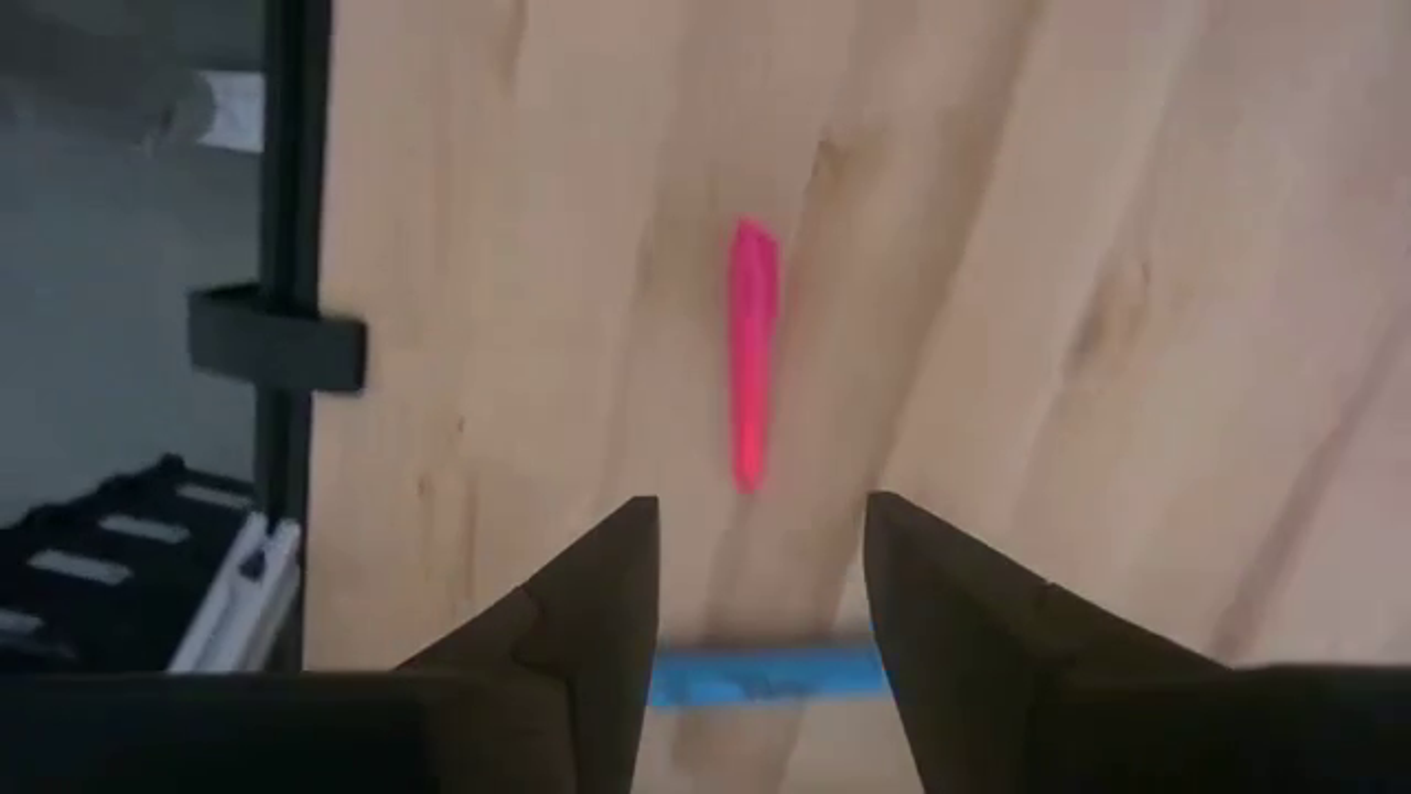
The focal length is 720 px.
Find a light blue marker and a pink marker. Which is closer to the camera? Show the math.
Light blue marker: pixel (759, 667), depth ≈ 25.1 cm
Pink marker: pixel (752, 351), depth ≈ 22.3 cm
Compare the depths: 22.3 < 25.1
Closer to the camera: pink marker
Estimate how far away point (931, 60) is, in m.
0.204
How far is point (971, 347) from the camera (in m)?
0.226
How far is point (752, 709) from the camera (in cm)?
27.2
